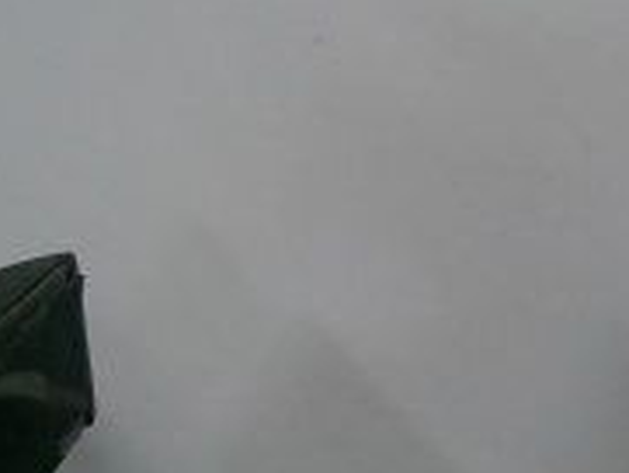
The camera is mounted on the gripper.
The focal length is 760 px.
**how far away is the spot at pixel <415, 363> from the camera in this shot
(Unit: millimetres) A rough figure will do. Answer in JSON.**
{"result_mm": 124}

**the depth at the spot at pixel <92, 210>? (Unit: millimetres) A rough figure will do. Answer in JSON.**
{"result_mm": 148}

**What's the distance from my viewpoint to the spot at pixel <158, 415>? (Unit: millimetres) A rough figure will do. Answer in JSON.**
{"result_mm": 126}

